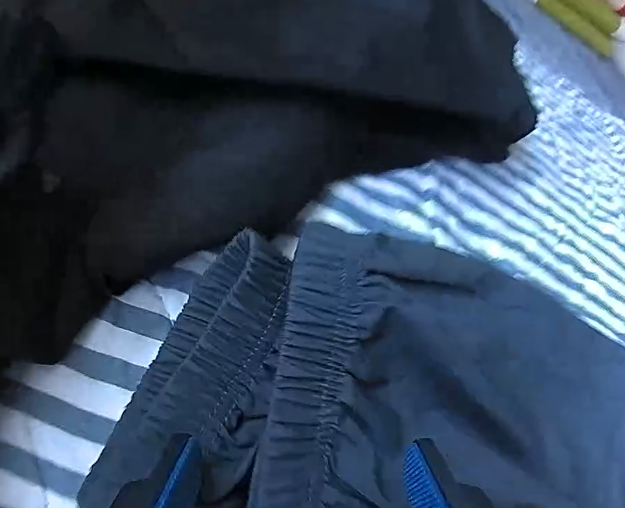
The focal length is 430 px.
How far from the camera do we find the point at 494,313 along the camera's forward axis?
0.693 feet

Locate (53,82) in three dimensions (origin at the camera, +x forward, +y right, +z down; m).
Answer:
(0.145, -0.107, -0.077)

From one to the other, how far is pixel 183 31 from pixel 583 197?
35.4cm

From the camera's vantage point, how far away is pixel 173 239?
157 millimetres

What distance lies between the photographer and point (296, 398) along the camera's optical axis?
0.470 ft

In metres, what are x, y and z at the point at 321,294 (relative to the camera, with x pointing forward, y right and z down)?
(0.166, 0.004, 0.016)

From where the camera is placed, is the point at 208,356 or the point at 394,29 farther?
the point at 394,29

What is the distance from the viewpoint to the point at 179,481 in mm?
86

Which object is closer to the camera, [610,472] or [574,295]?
[610,472]

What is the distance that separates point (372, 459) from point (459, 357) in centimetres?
6.7

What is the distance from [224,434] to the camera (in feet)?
0.437

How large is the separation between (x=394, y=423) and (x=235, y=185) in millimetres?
116

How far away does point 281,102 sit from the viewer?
0.609 ft

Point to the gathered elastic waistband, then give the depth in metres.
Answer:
(302, 343), 0.153 metres

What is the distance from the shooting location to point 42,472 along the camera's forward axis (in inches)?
4.19

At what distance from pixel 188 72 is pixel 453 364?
0.573ft

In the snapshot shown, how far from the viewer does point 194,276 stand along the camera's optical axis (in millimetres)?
163

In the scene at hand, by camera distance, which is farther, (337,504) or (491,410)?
(491,410)
